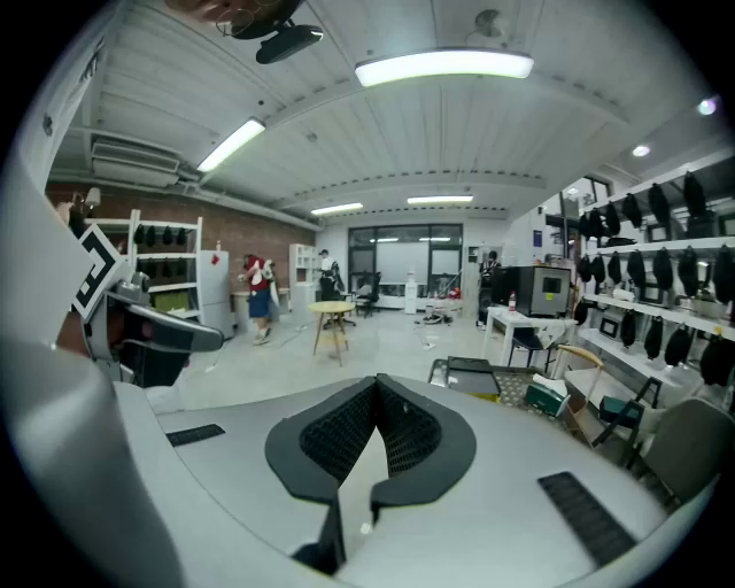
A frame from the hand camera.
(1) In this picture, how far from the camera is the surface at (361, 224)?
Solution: About 4864 millimetres.
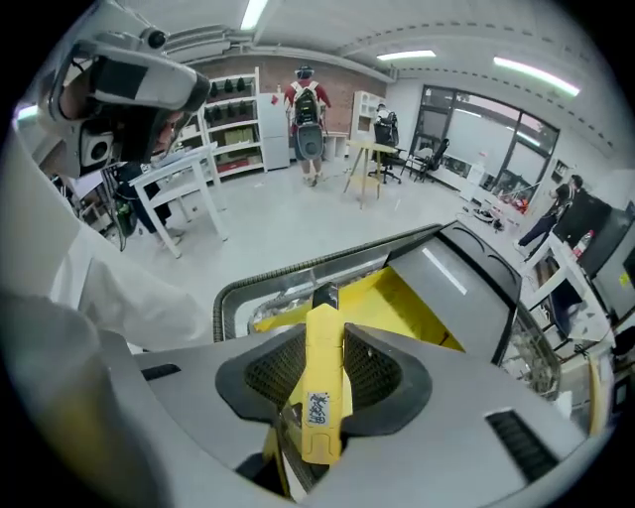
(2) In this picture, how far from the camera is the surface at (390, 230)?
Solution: About 1471 millimetres.
